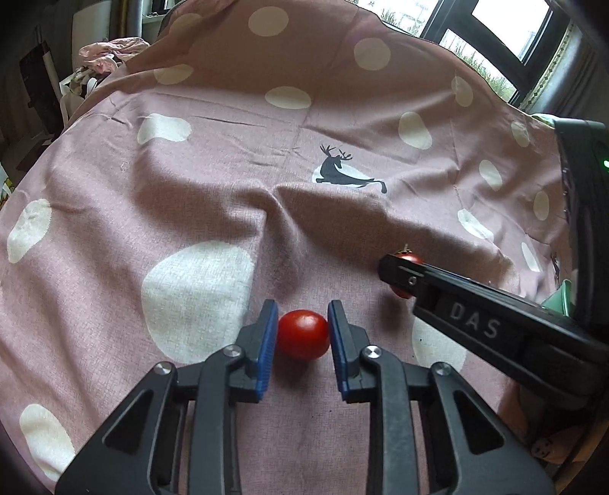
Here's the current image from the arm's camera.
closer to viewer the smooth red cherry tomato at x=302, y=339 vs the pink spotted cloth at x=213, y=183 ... the smooth red cherry tomato
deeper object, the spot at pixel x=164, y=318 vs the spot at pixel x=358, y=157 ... the spot at pixel x=358, y=157
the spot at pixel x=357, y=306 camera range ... 15.4 cm
